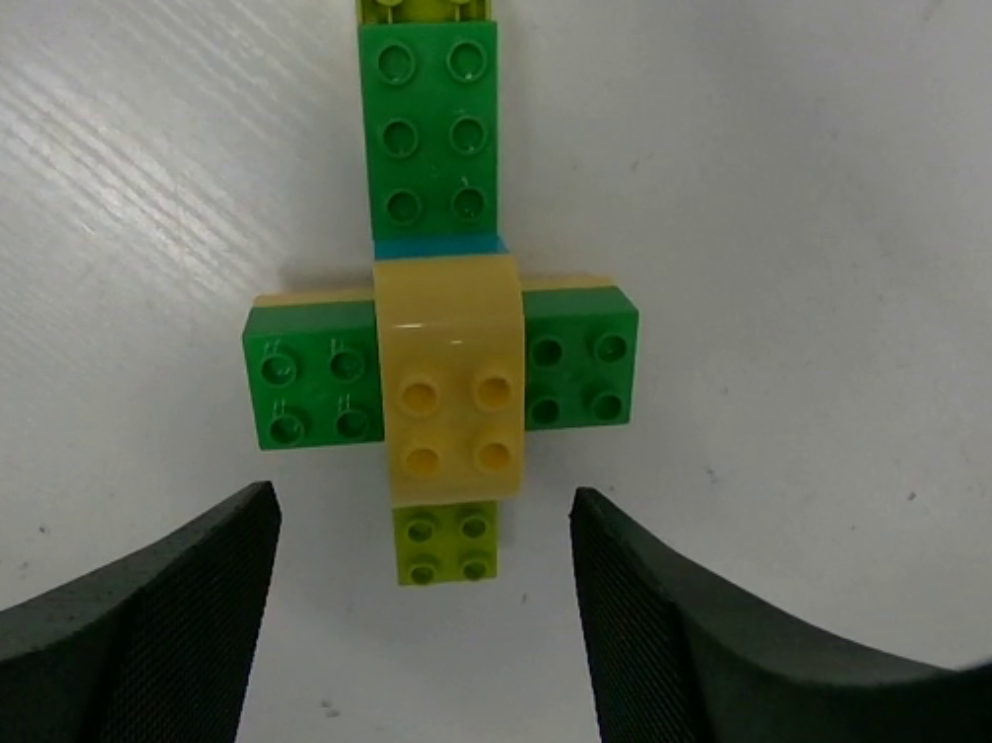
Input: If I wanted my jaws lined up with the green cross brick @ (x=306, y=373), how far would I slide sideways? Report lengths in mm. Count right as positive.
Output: -30
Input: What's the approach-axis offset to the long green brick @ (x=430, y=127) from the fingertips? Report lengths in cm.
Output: 8.6
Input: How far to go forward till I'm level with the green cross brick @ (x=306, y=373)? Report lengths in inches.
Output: 1.7
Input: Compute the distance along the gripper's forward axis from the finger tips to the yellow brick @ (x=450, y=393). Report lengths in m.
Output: 0.033
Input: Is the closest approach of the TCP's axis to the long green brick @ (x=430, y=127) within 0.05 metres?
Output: Yes.
